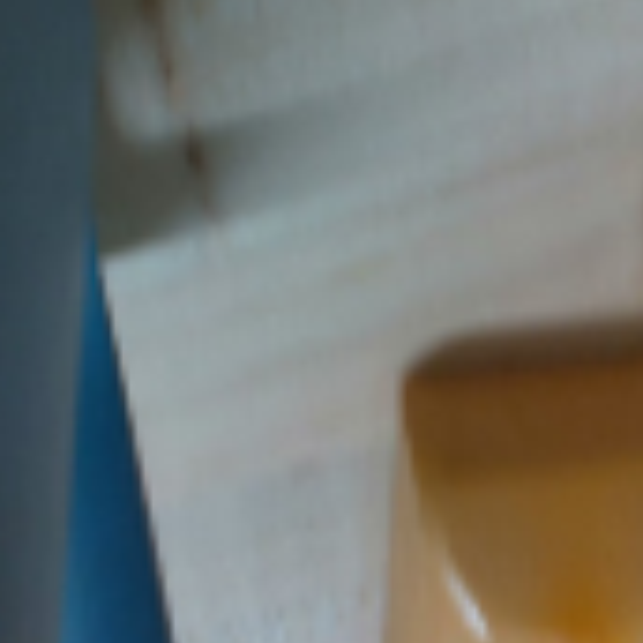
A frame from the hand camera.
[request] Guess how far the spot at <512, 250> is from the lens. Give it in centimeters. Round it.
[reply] 15 cm
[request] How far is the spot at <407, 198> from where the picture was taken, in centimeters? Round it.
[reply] 14 cm
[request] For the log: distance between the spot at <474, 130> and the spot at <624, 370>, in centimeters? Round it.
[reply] 5 cm
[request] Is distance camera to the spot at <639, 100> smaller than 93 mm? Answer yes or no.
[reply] no
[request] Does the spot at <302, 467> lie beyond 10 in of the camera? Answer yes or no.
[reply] no
